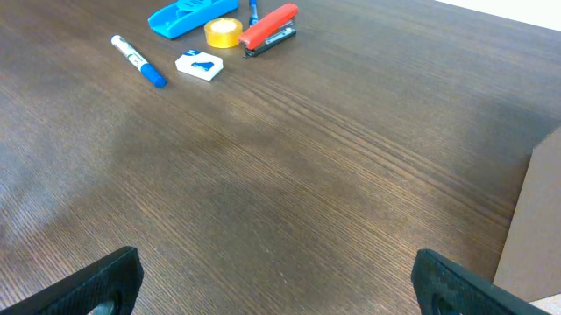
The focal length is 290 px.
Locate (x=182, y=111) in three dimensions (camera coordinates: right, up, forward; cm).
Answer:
(-10.7, 5.1, 32.0)

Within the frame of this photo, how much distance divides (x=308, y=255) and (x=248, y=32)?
293 millimetres

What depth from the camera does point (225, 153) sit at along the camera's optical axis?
11.00 inches

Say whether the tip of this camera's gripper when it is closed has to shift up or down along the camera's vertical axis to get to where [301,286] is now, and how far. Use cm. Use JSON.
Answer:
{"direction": "down", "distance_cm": 5.7}

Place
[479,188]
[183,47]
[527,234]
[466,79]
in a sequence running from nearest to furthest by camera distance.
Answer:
[527,234] < [479,188] < [466,79] < [183,47]

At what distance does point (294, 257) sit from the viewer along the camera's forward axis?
0.21 m

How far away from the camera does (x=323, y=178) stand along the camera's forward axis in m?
0.26

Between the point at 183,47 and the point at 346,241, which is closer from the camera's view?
the point at 346,241

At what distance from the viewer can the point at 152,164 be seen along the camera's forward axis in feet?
0.89

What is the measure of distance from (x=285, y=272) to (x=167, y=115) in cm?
21.2

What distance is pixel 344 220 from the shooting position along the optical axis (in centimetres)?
23.3

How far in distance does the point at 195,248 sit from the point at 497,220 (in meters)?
0.25

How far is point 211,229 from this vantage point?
228mm

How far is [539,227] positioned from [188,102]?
32.8 centimetres

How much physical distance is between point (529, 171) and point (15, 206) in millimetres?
456

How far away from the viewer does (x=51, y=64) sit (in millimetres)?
380

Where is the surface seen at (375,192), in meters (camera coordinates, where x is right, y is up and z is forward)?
(0.086, -0.032, 0.251)

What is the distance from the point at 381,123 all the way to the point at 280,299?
207 mm

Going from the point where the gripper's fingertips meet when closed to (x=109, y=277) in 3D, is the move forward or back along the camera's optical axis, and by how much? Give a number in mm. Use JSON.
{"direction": "back", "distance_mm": 17}

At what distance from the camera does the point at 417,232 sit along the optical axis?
0.23m

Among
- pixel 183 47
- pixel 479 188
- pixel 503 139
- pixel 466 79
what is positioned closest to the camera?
pixel 479 188

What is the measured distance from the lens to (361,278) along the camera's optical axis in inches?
8.04

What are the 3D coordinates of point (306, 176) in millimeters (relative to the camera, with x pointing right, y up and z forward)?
(26, -18, 262)

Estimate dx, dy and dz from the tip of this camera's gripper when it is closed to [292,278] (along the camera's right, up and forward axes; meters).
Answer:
(0.011, -0.053, 0.109)

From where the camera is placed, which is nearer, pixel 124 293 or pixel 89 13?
pixel 124 293

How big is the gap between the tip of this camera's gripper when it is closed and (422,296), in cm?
4.7

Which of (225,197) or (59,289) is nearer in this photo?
(59,289)
